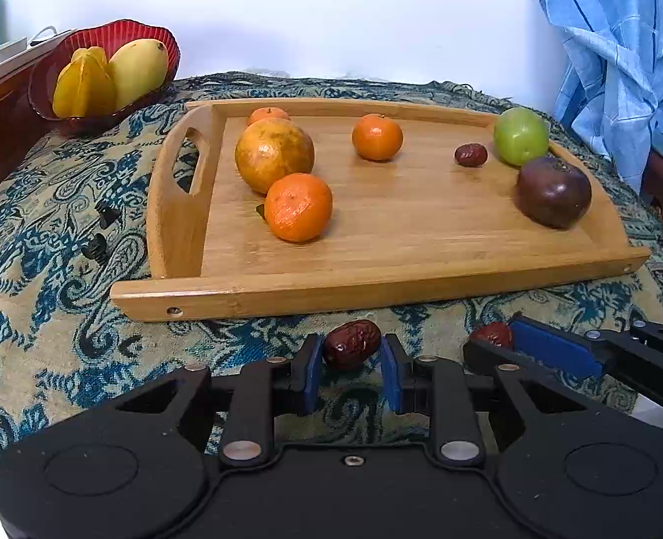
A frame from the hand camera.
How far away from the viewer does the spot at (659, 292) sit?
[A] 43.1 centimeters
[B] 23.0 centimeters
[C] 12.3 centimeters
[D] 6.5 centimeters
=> [B] 23.0 centimeters
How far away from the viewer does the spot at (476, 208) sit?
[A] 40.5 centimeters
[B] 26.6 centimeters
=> [B] 26.6 centimeters
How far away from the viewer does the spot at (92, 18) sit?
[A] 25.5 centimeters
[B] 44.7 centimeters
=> [B] 44.7 centimeters
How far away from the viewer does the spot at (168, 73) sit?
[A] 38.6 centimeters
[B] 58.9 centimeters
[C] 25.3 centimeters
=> [A] 38.6 centimeters
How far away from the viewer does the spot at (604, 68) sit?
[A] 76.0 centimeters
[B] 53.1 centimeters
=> [B] 53.1 centimeters
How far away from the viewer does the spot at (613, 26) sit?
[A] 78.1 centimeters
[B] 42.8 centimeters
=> [B] 42.8 centimeters
